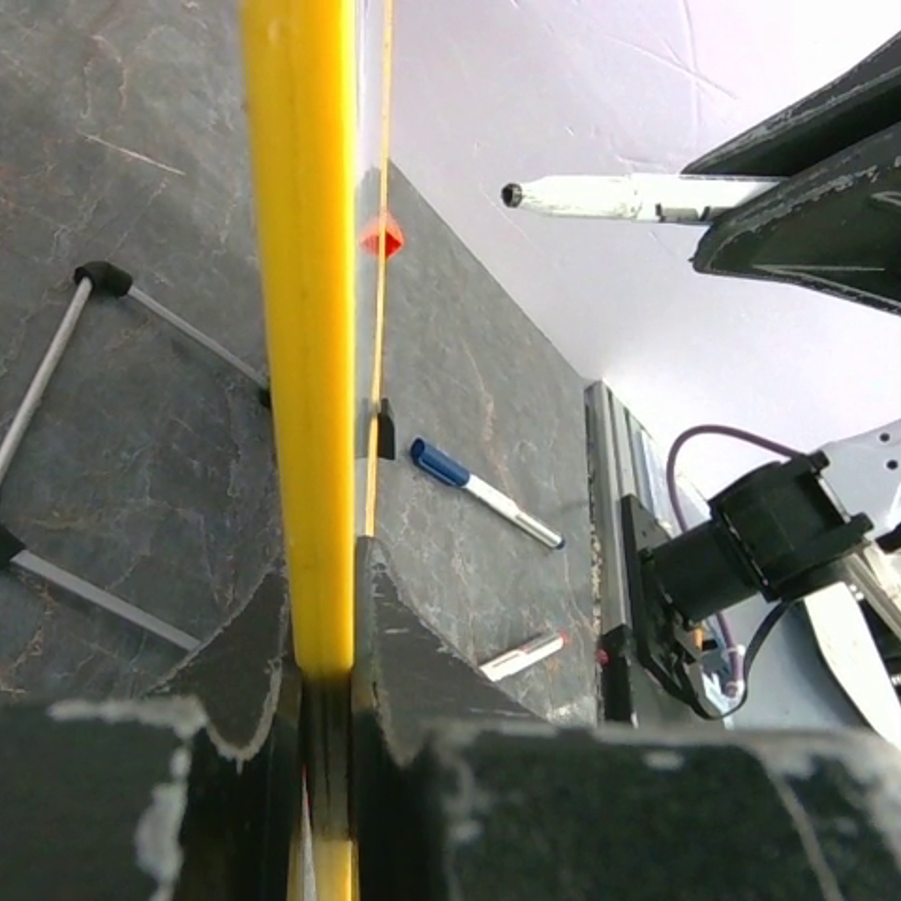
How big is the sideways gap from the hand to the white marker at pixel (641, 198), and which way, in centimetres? It's 6.5 cm right.
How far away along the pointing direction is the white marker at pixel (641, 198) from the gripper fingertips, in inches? Approx. 2.7 in.
